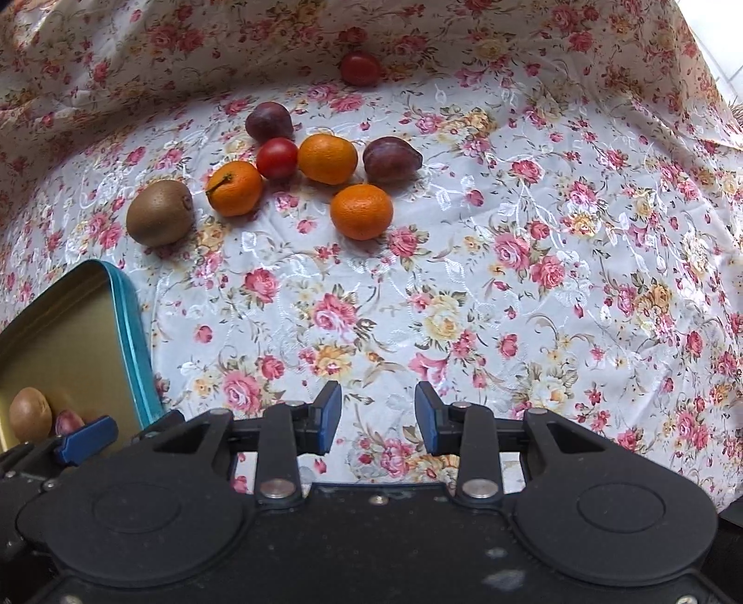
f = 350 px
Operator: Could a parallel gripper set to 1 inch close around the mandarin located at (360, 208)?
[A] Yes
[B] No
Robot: B
